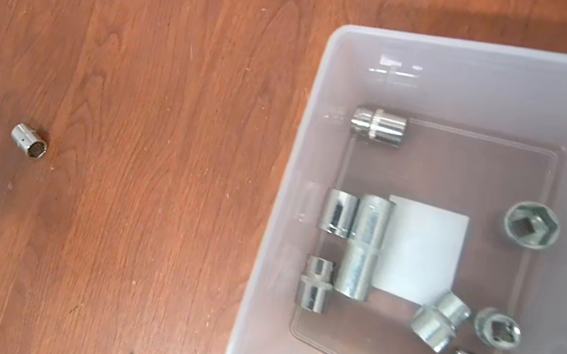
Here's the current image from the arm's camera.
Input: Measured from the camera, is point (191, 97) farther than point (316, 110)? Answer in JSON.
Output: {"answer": true}
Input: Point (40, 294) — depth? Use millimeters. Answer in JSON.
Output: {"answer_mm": 277}
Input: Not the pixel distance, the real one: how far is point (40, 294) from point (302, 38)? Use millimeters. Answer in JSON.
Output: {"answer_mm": 252}
